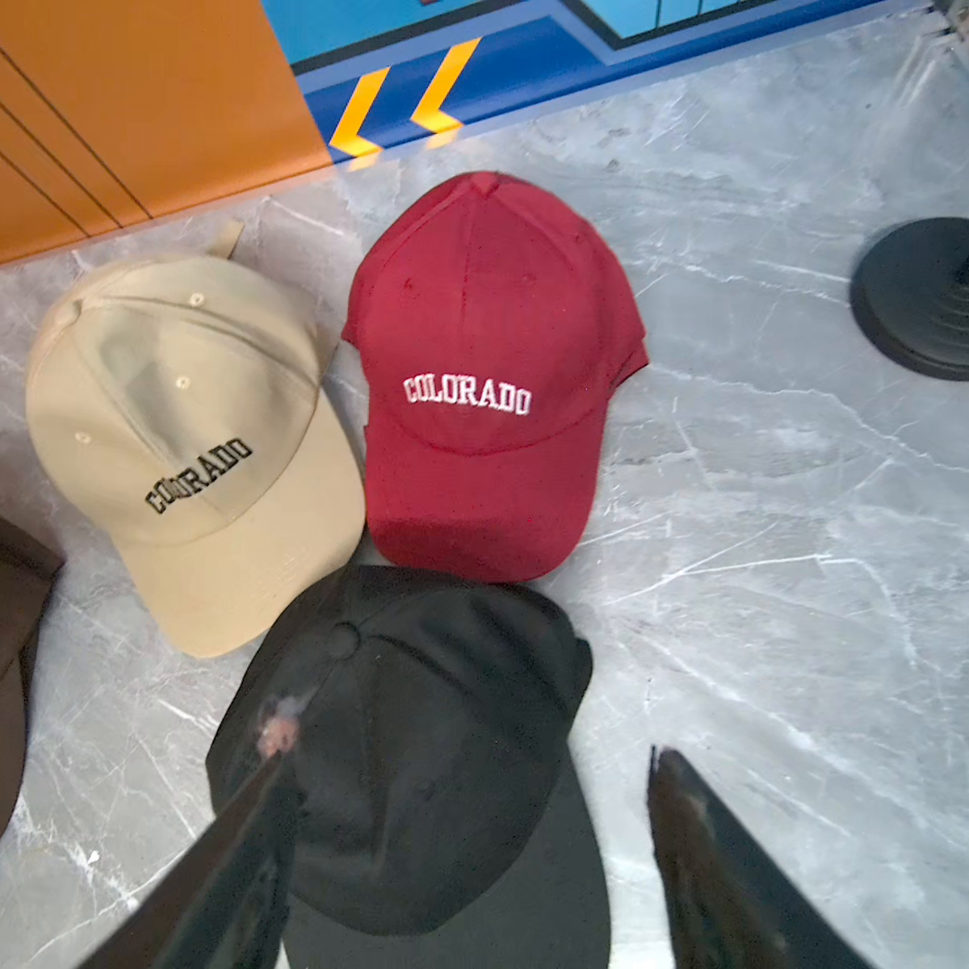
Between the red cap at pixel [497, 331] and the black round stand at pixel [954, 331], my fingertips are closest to the red cap.
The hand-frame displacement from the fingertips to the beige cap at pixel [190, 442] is 6.9 inches left, 1.8 inches down and 9.6 inches forward.
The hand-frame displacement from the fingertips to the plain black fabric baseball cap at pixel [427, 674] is 0.9 inches left, 3.9 inches down and 4.7 inches forward.
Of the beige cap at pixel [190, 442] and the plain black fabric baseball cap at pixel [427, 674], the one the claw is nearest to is the plain black fabric baseball cap.
